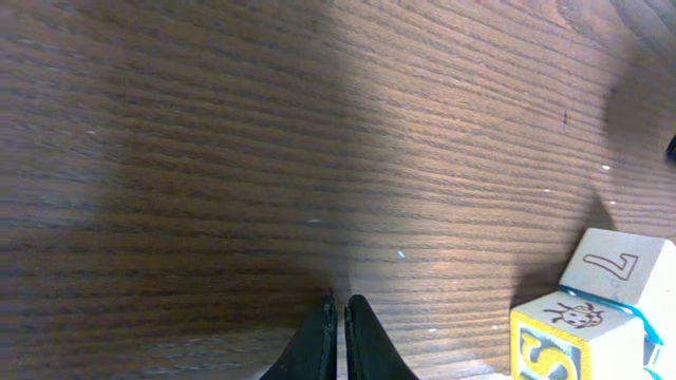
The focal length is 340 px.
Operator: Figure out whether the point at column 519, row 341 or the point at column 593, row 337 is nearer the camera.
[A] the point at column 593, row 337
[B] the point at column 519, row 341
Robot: [A]
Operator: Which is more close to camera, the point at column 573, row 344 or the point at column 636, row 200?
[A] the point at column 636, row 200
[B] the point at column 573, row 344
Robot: [B]
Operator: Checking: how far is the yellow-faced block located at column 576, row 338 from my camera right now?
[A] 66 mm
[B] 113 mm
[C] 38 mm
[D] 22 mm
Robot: [B]
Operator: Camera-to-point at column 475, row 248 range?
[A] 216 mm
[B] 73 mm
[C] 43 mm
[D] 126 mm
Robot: [D]
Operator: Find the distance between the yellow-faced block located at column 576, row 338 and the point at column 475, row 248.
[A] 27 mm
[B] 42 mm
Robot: [B]
